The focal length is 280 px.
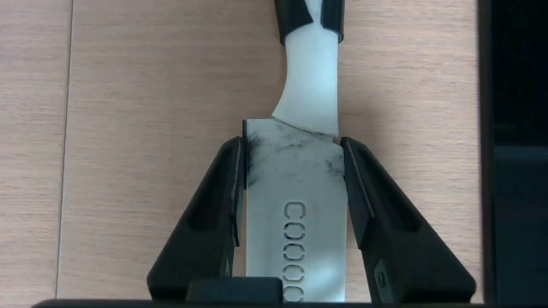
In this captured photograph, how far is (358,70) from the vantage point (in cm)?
14.2

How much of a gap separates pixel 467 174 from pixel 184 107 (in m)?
0.151

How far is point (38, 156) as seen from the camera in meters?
0.144

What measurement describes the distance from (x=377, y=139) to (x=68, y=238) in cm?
16.7

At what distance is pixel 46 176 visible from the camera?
14.3 cm

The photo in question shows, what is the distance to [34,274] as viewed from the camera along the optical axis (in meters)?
0.138

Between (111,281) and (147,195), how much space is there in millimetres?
49

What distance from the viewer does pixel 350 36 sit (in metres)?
0.140

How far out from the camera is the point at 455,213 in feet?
0.471

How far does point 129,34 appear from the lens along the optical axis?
144mm

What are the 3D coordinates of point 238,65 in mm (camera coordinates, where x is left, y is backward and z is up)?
(17, -146, 46)

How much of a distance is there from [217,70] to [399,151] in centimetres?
10.3

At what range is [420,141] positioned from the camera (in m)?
0.145

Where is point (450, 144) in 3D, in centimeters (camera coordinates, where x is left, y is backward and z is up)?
(-9.3, -14.5, 0.5)

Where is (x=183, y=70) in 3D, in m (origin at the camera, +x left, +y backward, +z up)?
(0.046, -0.145, 0.043)

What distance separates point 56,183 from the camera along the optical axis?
0.143 metres
